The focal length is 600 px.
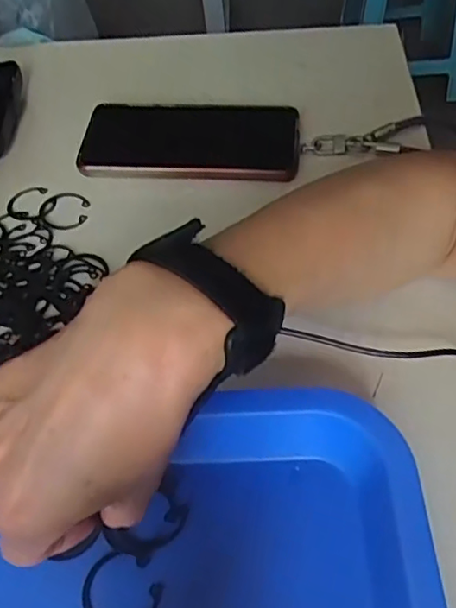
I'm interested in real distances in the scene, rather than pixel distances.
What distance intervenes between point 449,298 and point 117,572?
0.798 ft

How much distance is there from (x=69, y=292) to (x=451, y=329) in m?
0.238

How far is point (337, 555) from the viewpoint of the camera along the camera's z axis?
0.957 feet

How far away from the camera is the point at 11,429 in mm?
225

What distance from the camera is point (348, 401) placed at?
0.296 metres

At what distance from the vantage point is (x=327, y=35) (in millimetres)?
546

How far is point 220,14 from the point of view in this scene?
1509 millimetres

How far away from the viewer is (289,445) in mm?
307

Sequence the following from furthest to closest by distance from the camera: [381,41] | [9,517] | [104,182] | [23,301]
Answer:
[381,41] > [104,182] > [23,301] > [9,517]

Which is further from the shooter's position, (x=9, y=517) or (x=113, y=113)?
(x=113, y=113)

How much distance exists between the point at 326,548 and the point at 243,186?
257 mm

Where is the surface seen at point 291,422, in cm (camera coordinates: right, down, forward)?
(3.2, 5.9, 30.0)

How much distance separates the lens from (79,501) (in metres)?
0.218

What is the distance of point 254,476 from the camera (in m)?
0.309

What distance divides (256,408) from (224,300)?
9.0 cm

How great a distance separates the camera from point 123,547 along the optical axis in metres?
0.289

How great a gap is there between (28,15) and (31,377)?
467 millimetres

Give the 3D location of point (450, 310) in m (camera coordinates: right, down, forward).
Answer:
(0.134, 0.004, 0.363)

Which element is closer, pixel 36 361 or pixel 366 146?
pixel 36 361

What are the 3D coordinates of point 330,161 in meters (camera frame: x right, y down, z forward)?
(0.077, -0.107, 0.456)

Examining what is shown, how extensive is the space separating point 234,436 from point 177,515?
48mm

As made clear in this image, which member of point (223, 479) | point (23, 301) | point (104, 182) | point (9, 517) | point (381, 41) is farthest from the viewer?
point (381, 41)
